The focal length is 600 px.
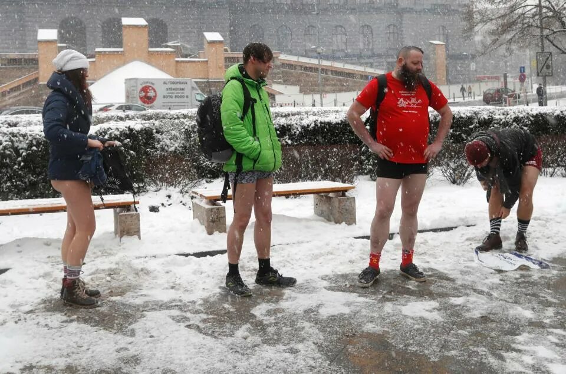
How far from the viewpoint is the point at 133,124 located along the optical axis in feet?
29.5

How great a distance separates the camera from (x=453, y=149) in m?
10.4

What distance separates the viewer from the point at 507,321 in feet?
13.5

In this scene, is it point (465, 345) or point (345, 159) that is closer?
point (465, 345)

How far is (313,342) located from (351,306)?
774 millimetres

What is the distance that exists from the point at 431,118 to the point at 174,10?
52.7 m

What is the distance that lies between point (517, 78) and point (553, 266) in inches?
2836

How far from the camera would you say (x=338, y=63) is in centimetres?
5550

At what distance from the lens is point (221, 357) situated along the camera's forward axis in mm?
3607

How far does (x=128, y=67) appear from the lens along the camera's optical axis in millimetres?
37625

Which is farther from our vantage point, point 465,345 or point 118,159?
point 118,159

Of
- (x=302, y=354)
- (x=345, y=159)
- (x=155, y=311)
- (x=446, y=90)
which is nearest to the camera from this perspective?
(x=302, y=354)

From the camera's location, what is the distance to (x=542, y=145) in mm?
10773

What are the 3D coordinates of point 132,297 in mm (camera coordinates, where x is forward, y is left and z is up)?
(4812, 1203, -889)

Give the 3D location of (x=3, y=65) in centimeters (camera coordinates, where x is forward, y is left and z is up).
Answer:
(4047, 1886, 819)

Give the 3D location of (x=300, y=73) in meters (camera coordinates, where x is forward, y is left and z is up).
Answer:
(49.94, -1.45, 9.42)

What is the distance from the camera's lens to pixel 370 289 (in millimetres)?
4938

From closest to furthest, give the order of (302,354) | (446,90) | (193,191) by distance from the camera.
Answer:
1. (302,354)
2. (193,191)
3. (446,90)

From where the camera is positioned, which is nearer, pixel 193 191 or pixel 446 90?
pixel 193 191

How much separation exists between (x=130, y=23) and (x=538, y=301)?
3755 cm

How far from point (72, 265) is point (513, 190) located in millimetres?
4092

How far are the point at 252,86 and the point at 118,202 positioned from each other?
2.44 metres

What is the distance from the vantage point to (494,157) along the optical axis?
559cm
